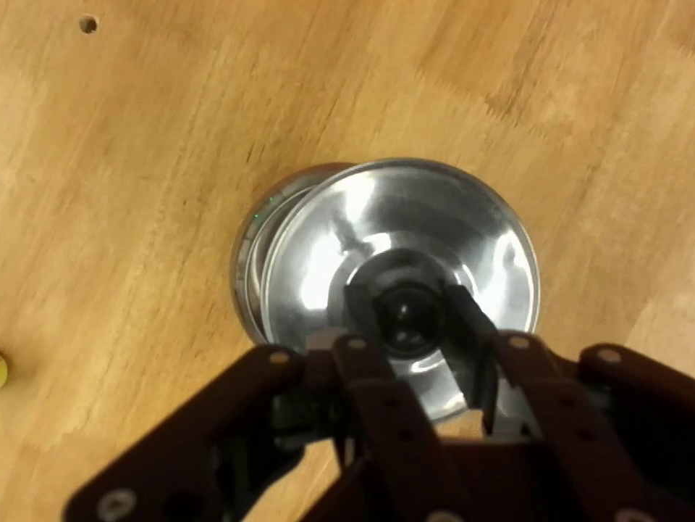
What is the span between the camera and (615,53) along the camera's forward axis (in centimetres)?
32.6

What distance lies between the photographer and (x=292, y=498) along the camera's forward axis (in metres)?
0.339

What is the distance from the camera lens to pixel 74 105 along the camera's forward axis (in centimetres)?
28.9

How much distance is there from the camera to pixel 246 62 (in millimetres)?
299

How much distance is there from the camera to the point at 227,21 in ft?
0.966

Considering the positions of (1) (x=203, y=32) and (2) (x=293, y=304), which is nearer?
(2) (x=293, y=304)

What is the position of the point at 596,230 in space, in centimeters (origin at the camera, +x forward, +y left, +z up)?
(34.0, -15.4, 1.9)

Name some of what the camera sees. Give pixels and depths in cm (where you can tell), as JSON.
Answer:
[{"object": "kettle", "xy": [247, 272]}, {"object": "lid", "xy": [426, 189], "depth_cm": 17.8}]

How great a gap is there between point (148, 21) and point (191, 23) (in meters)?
0.023

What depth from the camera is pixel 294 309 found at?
182 millimetres

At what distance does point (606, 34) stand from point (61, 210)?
1.095 feet

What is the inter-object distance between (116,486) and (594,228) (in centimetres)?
32.6

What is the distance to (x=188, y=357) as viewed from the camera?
31.7 cm

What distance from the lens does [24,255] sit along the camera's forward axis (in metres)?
0.296

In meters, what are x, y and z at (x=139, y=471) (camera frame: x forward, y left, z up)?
(0.083, 0.033, -0.034)

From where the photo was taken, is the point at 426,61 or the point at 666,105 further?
the point at 666,105

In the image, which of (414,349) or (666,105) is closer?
(414,349)

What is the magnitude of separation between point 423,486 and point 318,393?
0.046 meters
